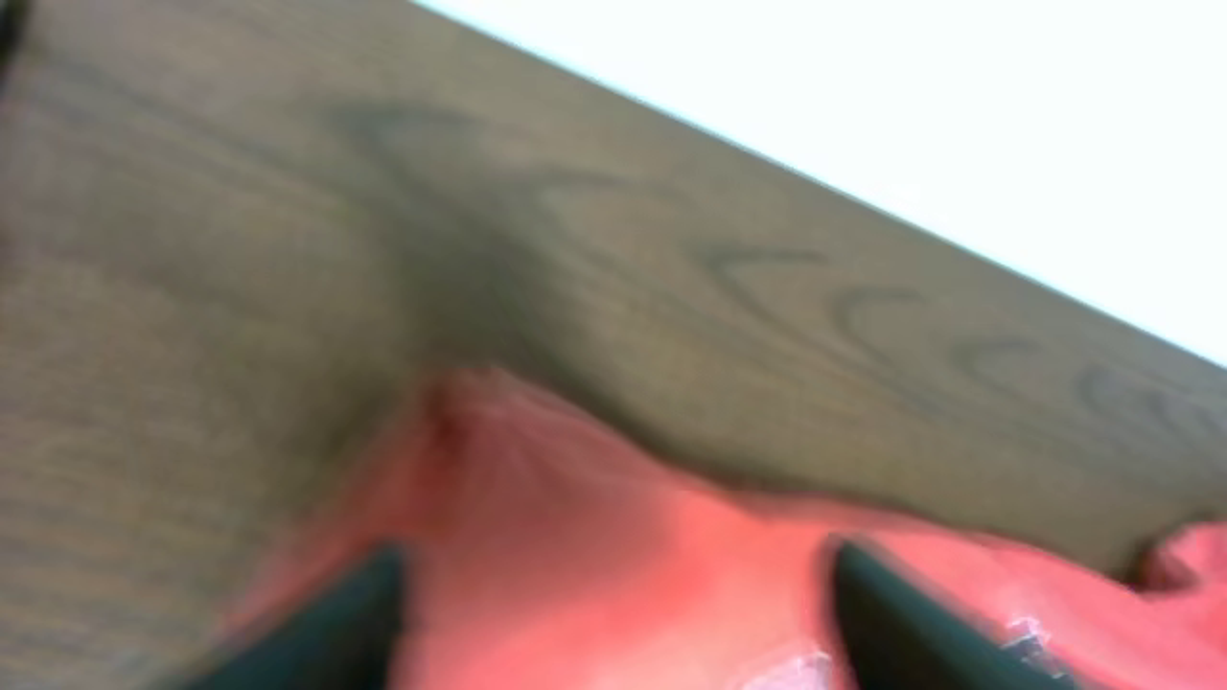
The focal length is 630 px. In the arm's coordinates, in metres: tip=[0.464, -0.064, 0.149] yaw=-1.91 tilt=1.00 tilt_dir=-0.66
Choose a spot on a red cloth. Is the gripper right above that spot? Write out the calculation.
Red cloth: pixel (610, 575)
Spot straight below the gripper: (424, 615)
Error right in the picture ≈ 0.066 m
Error up in the picture ≈ 0.016 m
Picture right, in the arm's axes = (cos(yaw), sin(yaw)) = (cos(-1.91), sin(-1.91)) = (-0.333, -0.943)
Picture up, in the arm's axes = (-sin(yaw), cos(yaw)) = (0.943, -0.333)
Move = error right × picture right + error up × picture up = 0.066 × (-0.333, -0.943) + 0.016 × (0.943, -0.333) = (-0.007, -0.068) m
Goal = tip + move = (0.464, -0.064) + (-0.007, -0.068) = (0.457, -0.132) m
Length of the move = √((-0.007)² + (-0.068)²) = 0.068 m
Lined up (within 0.02 m)? 0.068 ≥ 0.02, so no
